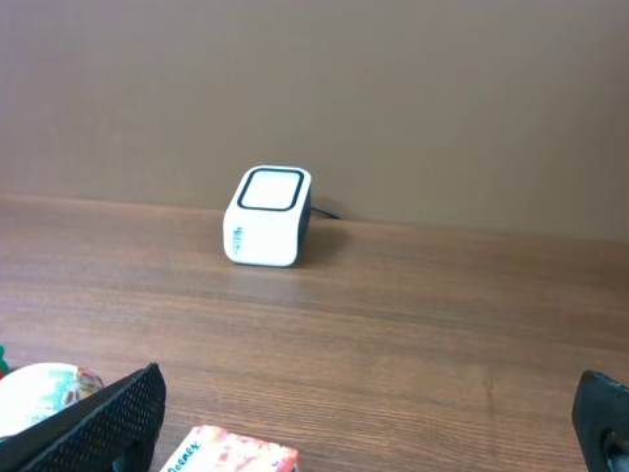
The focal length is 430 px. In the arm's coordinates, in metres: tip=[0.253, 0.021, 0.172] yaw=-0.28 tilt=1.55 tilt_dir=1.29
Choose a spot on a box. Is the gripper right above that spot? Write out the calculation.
Box: at (223, 451)
Spot straight below the gripper: below the picture
Gap right in the picture: about -0.081 m
Gap up in the picture: about 0.103 m
Picture right, in the arm's axes = (cos(yaw), sin(yaw)) = (cos(-0.28), sin(-0.28)) = (0.961, -0.276)
Picture up, in the arm's axes = (-sin(yaw), cos(yaw)) = (0.276, 0.961)
Move = gap right * picture right + gap up * picture up = -0.081 * (0.961, -0.276) + 0.103 * (0.276, 0.961) = (-0.049, 0.121) m
New position = tip + move = (0.253, 0.021) + (-0.049, 0.121) = (0.204, 0.142) m
Distance to move = sqrt((-0.049)^2 + 0.121^2) = 0.131 m
Lined up (within 0.02 m)? 0.131 >= 0.02, so no
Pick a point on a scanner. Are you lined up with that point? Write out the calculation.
Scanner: at (270, 216)
Spot straight below the gripper: below the picture
Gap right in the picture: about -0.110 m
Gap up in the picture: about 0.383 m
Picture right, in the arm's axes = (cos(yaw), sin(yaw)) = (cos(-0.28), sin(-0.28)) = (0.961, -0.276)
Picture up, in the arm's axes = (-sin(yaw), cos(yaw)) = (0.276, 0.961)
Move = gap right * picture right + gap up * picture up = -0.110 * (0.961, -0.276) + 0.383 * (0.276, 0.961) = (0.000, 0.398) m
New position = tip + move = (0.253, 0.021) + (0.000, 0.398) = (0.253, 0.419) m
Distance to move = sqrt(0.000^2 + 0.398^2) = 0.398 m
Lined up (within 0.02 m)? 0.398 >= 0.02, so no
